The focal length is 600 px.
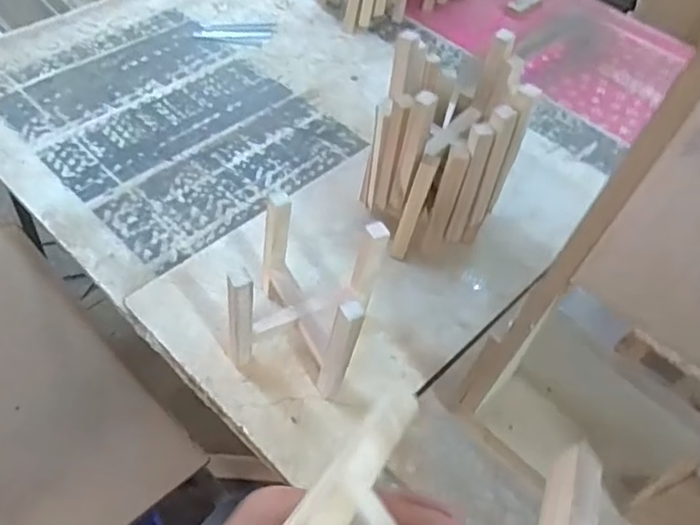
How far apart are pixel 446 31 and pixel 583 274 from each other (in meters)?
0.813

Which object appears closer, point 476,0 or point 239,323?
point 239,323

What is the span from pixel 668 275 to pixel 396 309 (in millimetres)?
358

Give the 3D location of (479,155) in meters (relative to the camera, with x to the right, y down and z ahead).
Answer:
(0.130, -0.108, 0.629)

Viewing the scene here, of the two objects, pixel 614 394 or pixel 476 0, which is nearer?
pixel 614 394

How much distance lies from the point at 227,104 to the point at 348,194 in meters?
0.251

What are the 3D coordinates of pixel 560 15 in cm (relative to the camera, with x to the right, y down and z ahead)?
(40.8, -48.3, 123.9)

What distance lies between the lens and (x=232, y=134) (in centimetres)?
86.7

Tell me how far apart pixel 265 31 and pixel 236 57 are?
9.4 centimetres

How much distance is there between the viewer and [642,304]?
1.338ft

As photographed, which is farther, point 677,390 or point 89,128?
point 89,128

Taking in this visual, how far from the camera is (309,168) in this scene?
0.848m

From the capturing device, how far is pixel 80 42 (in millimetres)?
937

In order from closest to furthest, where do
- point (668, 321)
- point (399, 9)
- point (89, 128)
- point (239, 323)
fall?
point (668, 321)
point (239, 323)
point (89, 128)
point (399, 9)

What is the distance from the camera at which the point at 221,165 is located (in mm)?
823

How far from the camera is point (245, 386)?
606 millimetres

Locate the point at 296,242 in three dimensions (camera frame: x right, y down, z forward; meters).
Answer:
(-0.069, -0.025, 0.755)

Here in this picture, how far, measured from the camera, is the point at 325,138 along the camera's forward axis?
0.894 meters

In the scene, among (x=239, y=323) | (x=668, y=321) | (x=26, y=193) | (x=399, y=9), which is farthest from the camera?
(x=399, y=9)

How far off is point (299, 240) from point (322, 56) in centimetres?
41.1

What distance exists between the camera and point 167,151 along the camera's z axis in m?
0.829

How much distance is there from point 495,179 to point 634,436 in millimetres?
302

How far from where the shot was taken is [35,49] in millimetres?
909
